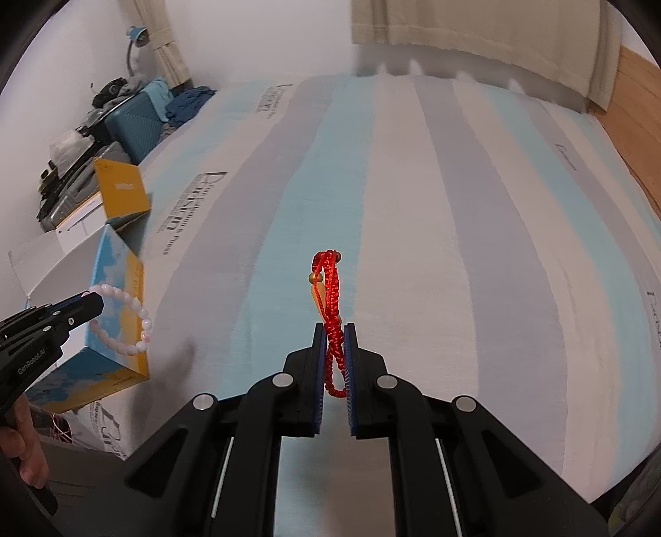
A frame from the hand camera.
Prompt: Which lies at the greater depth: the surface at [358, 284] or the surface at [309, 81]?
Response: The surface at [309, 81].

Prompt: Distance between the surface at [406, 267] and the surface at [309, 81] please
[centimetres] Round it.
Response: About 91 cm.

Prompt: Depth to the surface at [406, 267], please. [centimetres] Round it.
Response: About 33 cm.

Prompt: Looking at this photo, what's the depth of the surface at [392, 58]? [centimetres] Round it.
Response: About 77 cm.

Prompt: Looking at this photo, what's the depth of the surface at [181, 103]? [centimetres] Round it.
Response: About 81 cm.

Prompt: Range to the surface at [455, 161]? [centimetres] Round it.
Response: About 48 cm.

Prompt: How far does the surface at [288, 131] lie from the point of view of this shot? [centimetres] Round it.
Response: About 62 cm.

